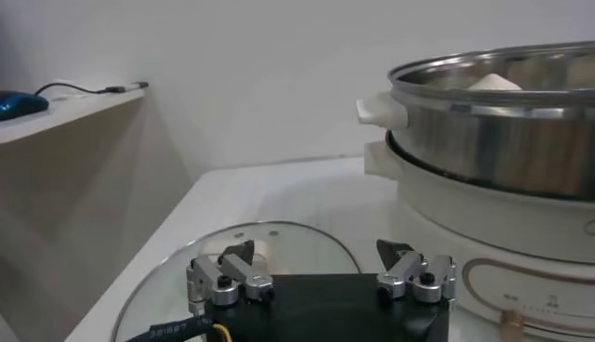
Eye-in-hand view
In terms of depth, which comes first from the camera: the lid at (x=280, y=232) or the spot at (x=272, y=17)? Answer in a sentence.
I'd say the lid at (x=280, y=232).

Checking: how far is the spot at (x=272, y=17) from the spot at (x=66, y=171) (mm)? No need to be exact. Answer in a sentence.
That's roughly 623 mm.

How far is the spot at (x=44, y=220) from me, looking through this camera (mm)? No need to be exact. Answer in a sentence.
It's roughly 809 mm from the lens.

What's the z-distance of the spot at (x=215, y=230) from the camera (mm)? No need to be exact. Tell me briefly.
490 mm.

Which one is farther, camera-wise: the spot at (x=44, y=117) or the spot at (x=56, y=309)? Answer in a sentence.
The spot at (x=56, y=309) is further.

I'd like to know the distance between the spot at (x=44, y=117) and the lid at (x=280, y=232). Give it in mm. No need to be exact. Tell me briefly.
About 378 mm, straight-line.

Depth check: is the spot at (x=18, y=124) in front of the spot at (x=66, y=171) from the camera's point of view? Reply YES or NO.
YES

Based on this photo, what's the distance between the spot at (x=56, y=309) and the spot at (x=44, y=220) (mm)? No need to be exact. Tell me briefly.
Roughly 343 mm in a straight line.

